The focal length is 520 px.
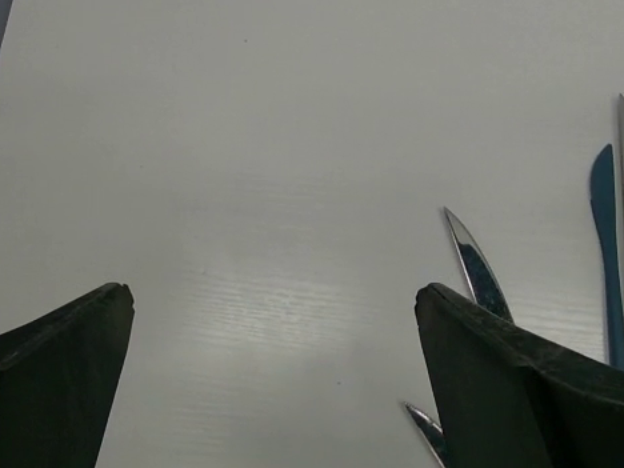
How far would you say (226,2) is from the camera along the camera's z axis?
0.343m

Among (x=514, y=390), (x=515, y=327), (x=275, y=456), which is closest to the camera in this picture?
(x=514, y=390)

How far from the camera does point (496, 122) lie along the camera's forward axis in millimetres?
324

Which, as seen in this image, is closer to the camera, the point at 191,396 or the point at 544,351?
the point at 544,351

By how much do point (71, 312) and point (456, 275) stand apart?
0.233 metres

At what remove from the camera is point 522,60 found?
1.092 ft

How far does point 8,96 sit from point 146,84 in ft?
0.296

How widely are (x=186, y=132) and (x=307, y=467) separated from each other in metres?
0.207

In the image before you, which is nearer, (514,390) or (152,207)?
(514,390)

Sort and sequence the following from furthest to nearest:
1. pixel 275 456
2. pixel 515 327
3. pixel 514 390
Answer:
pixel 275 456
pixel 515 327
pixel 514 390

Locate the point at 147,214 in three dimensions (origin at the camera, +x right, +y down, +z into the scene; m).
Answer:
(-0.099, -0.012, 0.311)

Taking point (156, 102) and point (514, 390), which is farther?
point (156, 102)

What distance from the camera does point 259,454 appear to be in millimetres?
281

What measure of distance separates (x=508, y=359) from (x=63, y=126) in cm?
31.5

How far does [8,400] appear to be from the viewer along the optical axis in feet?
0.273

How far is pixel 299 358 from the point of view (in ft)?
0.958

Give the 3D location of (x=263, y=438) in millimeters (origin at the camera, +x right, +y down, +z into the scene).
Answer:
(-27, 111, 283)

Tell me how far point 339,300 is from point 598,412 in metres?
0.238

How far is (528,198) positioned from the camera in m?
0.313

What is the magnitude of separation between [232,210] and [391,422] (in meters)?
0.150

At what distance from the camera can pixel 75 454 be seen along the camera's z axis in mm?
109

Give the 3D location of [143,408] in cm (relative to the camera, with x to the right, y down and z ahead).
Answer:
(-9.4, 9.7, 28.6)

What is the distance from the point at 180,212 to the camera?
0.311 m
